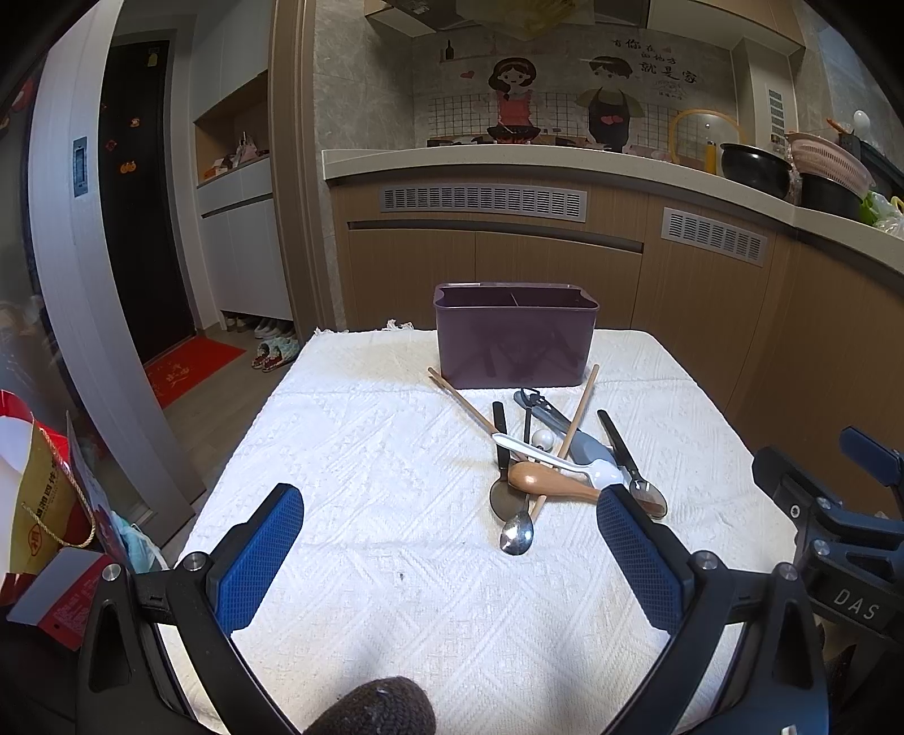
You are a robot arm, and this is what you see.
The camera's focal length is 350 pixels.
How wide is the purple bin seen at (x=503, y=335), so I know how far to open the claw? Spell it out.
Answer:
One hundred seventy-eight millimetres.
Estimate the true distance between the purple bin seen at (x=503, y=335) and the white textured cloth seen at (x=396, y=578). Spell it out.
Answer:
Two hundred sixty-seven millimetres.
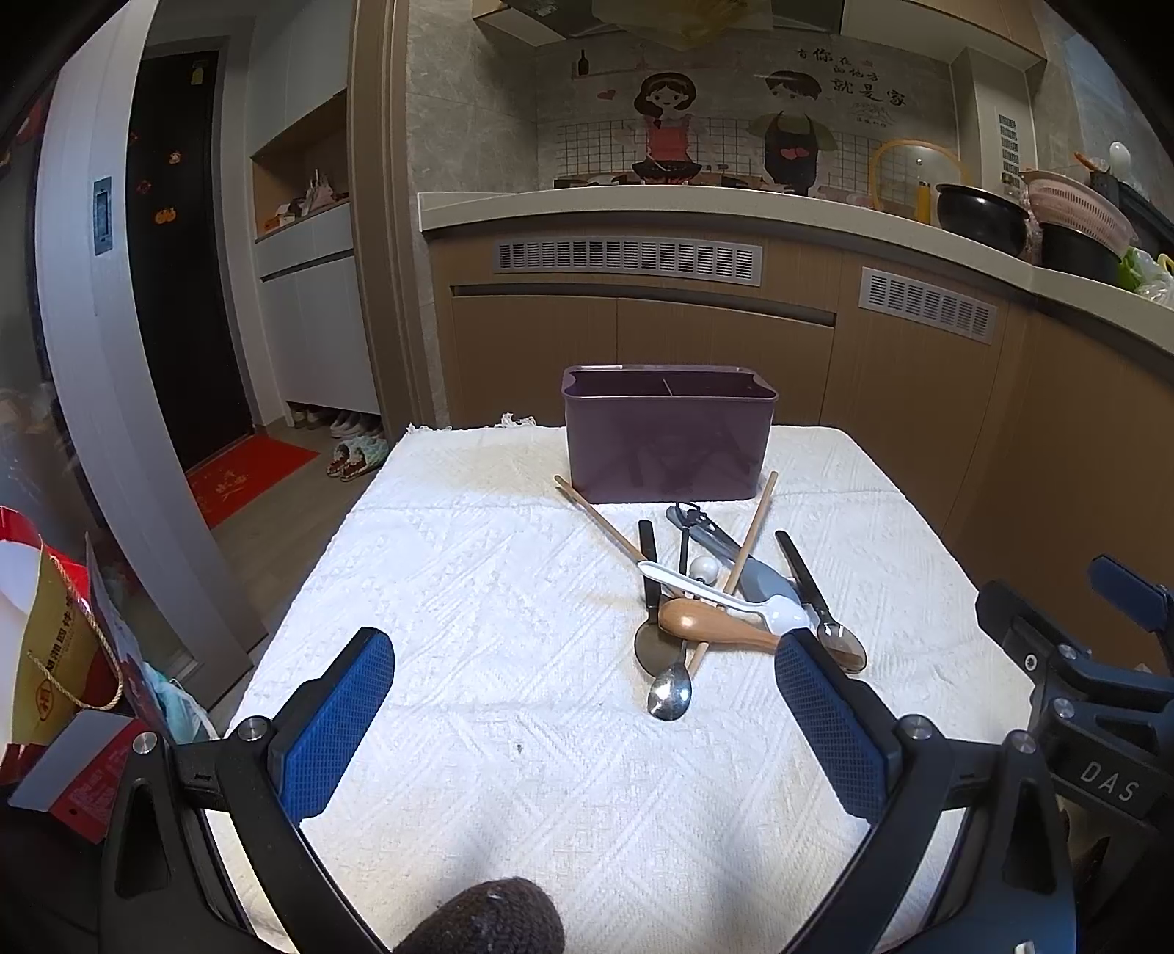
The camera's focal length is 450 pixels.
Estimate the true distance between the purple bin seen at (x=650, y=432) and the white textured cloth seen at (x=511, y=750). Spell it out.
Answer:
Two hundred sixty-six millimetres.
